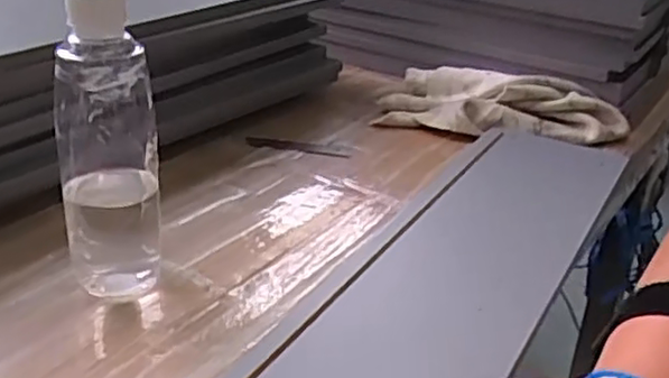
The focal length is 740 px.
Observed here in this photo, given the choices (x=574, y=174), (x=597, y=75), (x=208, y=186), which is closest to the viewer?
(x=208, y=186)

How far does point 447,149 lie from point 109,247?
1.159 feet

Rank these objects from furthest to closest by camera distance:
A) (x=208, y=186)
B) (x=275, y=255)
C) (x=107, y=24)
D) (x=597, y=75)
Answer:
(x=597, y=75), (x=208, y=186), (x=275, y=255), (x=107, y=24)

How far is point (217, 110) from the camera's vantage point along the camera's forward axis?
717mm

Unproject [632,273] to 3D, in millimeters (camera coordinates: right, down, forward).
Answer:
(423, 119, 1056)

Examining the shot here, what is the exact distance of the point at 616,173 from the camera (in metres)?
0.70

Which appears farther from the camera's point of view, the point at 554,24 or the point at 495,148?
the point at 554,24

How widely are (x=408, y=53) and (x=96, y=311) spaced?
58.1 centimetres

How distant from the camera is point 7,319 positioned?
453 millimetres

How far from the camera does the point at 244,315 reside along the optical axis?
1.501 ft

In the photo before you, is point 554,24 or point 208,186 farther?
point 554,24

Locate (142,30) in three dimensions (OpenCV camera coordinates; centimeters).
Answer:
(-16.4, -13.5, 62.6)

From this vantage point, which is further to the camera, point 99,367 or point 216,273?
point 216,273

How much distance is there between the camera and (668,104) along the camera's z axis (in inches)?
36.40

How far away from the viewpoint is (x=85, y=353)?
0.42m

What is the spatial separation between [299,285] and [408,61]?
1.647ft

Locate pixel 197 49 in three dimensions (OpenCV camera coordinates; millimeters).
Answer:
(-127, -129, 682)

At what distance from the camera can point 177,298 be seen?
0.48 meters

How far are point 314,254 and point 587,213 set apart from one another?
10.96 inches

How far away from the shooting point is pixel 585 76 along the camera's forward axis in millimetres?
785

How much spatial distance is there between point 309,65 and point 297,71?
0.02 m

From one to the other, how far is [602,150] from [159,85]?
1.412 feet

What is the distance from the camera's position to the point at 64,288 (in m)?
0.48
